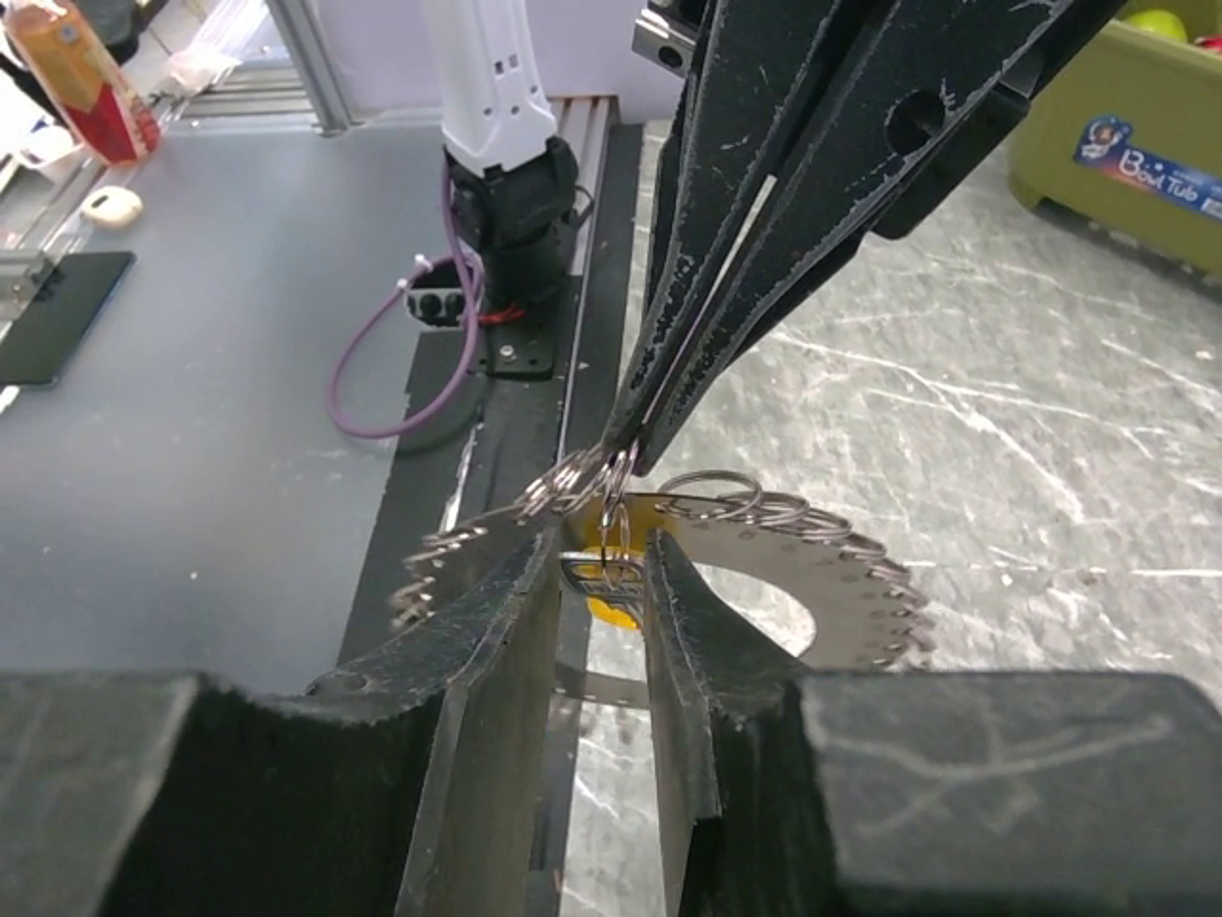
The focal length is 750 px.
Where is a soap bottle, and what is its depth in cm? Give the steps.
Pixel: (100, 106)
Edge pixels: (50, 99), (111, 56)
Size in pixels = √((111 − 50)² + (99 − 56)²) = 75 px
Actual size ≈ 7.2 cm
Distance from the camera = focal length × actual size ÷ size in pixels = 750 × 7.2 ÷ 75 = 72.0 cm
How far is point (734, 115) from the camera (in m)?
0.12
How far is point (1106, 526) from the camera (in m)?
0.47
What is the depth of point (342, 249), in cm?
68.9
